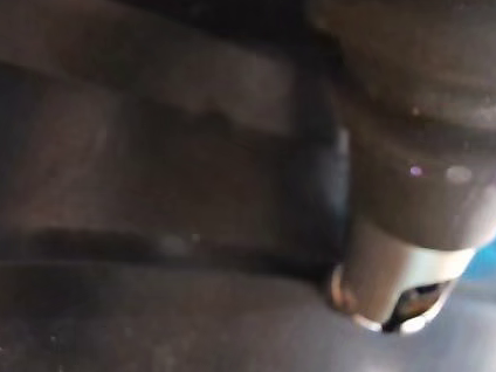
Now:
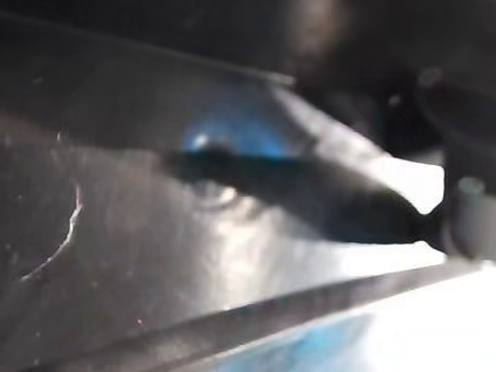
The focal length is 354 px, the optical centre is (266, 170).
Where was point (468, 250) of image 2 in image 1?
on the gripper
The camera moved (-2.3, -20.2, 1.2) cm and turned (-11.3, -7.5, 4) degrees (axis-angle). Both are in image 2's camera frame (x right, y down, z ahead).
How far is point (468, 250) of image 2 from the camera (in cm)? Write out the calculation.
In image 1: it moves with the camera, so can't triangulate
Depth ≈ 9.1 cm
